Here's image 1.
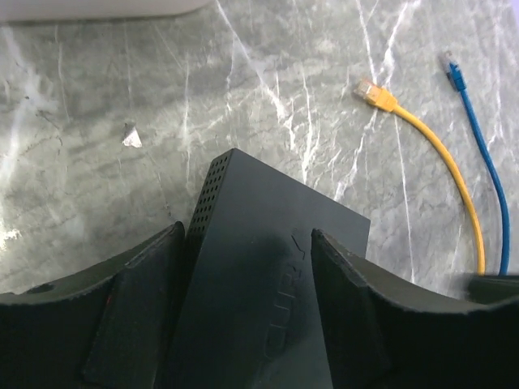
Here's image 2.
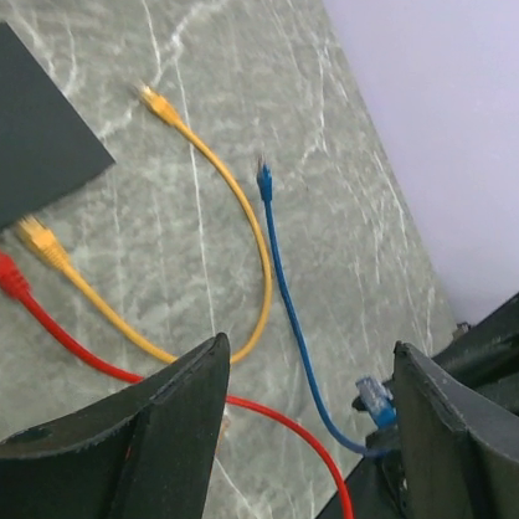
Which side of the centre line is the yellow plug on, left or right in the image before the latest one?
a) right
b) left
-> a) right
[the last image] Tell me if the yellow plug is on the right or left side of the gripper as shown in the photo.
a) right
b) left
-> b) left
